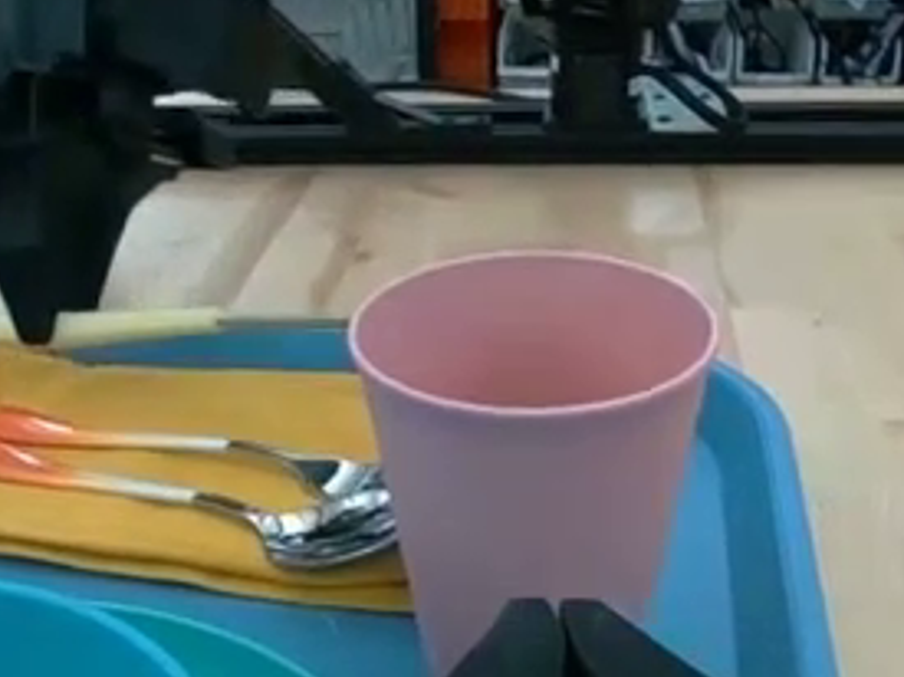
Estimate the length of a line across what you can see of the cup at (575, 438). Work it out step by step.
Physical span ≈ 6.7 cm
Edge pixels: (391, 482), (698, 409)
Span in the image = √((698 - 391)² + (482 - 409)²) = 316 px
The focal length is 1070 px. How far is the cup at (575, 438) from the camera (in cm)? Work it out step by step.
Distance = focal length · physical span / span in the image = 1070 · 6.7 / 316 = 22.7 cm
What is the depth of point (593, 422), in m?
0.208
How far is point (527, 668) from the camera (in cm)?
8.5
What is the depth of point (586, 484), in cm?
21.8
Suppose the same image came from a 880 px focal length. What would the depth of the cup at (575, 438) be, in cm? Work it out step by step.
Distance = focal length · physical span / span in the image = 880 · 6.7 / 316 = 18.7 cm
